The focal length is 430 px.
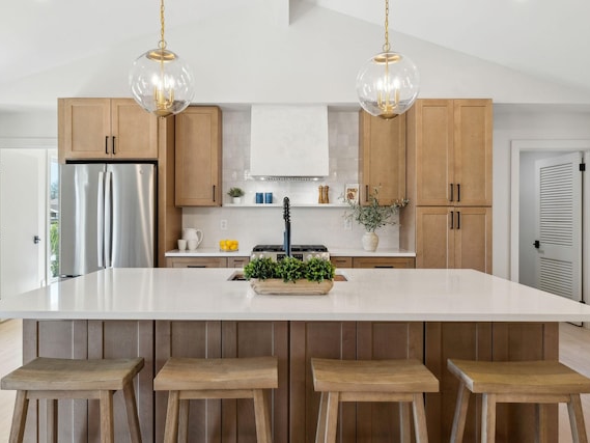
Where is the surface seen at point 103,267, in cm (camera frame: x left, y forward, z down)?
(176, 394, 42)

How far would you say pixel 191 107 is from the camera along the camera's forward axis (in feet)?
14.2

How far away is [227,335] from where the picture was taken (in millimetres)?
1878

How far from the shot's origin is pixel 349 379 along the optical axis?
153cm

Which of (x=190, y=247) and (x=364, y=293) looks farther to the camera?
(x=190, y=247)

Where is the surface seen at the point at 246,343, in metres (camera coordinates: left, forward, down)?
(0.21, 1.89, 0.53)

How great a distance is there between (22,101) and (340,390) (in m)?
4.30

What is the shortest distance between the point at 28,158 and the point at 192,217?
2.43 meters

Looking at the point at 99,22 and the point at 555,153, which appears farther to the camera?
the point at 555,153

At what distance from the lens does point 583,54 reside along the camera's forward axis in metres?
3.67

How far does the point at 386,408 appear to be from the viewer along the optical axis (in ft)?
6.29

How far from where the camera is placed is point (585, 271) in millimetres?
4753

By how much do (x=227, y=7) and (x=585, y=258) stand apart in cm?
459

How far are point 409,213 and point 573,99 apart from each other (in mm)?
1942

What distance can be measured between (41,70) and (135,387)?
366cm

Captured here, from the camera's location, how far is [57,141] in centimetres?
432

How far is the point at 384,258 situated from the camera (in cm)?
410

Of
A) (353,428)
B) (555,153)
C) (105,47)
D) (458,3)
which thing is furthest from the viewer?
(555,153)

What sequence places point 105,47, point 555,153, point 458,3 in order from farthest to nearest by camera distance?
point 555,153
point 105,47
point 458,3

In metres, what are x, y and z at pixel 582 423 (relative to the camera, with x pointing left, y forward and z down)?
(-1.03, 1.57, 0.73)

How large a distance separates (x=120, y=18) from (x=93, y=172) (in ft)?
4.64

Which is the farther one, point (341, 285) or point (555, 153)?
point (555, 153)

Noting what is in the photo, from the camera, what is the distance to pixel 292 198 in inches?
185
